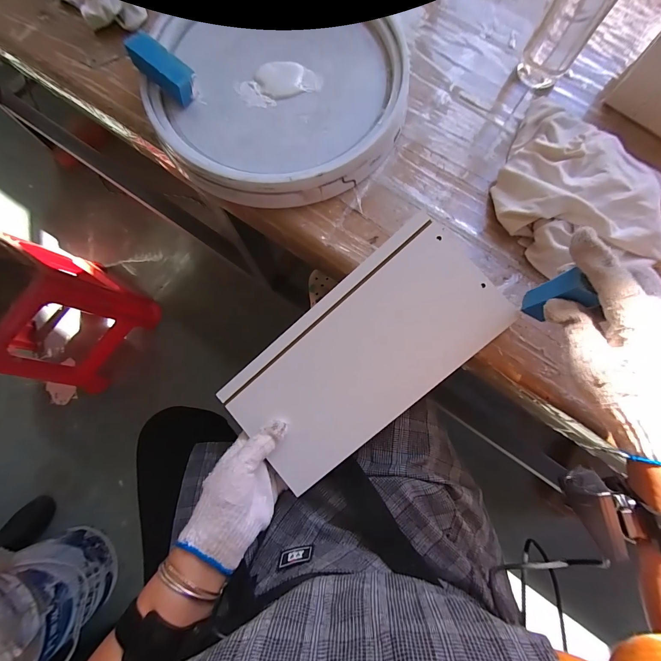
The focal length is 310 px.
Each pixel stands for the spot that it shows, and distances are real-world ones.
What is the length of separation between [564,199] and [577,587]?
1.103 meters

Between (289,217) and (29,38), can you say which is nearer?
(289,217)

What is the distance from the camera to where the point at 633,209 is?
1.005 ft

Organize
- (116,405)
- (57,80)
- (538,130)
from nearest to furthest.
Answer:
(538,130), (57,80), (116,405)

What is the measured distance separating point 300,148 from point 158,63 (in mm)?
165

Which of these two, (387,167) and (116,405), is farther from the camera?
(116,405)

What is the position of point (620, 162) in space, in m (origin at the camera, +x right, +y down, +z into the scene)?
(0.295, -0.171, 0.319)

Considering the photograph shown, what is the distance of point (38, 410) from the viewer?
1071 mm

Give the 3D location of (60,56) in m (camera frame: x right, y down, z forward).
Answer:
(-0.339, -0.343, 0.392)

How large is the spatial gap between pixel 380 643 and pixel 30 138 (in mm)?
1869

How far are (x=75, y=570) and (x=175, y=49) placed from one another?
119.3 centimetres

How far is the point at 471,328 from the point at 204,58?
0.426 m

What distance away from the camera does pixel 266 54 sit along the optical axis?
36.7cm

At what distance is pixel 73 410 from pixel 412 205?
1286mm

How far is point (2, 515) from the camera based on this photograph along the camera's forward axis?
975 millimetres

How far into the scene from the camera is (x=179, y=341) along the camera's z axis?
1204 mm

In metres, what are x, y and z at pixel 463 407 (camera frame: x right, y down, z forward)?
(0.367, 0.212, 0.864)

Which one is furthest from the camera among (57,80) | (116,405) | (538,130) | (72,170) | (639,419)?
(72,170)

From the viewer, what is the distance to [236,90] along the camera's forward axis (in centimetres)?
35.6

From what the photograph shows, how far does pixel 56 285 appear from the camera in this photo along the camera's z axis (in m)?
0.796

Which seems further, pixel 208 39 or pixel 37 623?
pixel 37 623

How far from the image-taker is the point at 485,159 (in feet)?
1.182

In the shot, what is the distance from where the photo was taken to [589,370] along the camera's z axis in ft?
0.736
